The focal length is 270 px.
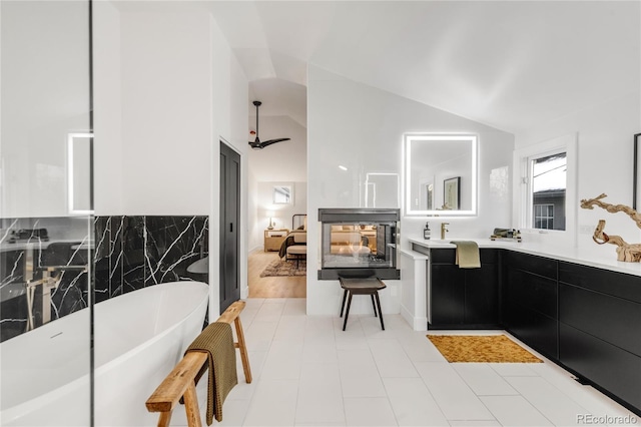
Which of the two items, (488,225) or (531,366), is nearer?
(531,366)

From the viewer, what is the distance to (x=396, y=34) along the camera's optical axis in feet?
7.96

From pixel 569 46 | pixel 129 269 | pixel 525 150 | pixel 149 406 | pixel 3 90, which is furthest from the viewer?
pixel 525 150

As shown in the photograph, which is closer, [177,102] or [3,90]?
[3,90]

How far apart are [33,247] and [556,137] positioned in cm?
439

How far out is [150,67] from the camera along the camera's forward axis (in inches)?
99.7

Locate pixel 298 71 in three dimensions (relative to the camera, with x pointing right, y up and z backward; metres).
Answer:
(-0.29, 1.94, -3.67)

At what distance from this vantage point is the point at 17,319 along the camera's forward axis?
4.66ft

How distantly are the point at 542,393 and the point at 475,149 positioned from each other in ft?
8.52

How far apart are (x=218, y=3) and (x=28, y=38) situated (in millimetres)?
1509

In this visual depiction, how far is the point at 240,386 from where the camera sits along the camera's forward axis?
195 cm

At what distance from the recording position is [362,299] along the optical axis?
334cm

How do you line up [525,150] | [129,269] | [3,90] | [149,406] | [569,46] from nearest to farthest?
[149,406] → [3,90] → [569,46] → [129,269] → [525,150]

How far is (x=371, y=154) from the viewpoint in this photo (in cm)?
335

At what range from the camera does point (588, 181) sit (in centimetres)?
243

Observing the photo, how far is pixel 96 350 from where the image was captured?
1699mm

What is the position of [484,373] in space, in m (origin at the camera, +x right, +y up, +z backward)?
(1.29, -1.25, -2.10)

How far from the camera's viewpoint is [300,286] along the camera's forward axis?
4.57 meters

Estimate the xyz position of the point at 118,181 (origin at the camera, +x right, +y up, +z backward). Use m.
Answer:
(-1.90, 0.30, -2.52)

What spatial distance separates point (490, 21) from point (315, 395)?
2940 millimetres

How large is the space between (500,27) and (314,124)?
6.41ft

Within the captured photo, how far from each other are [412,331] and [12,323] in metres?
3.05

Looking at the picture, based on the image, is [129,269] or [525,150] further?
[525,150]
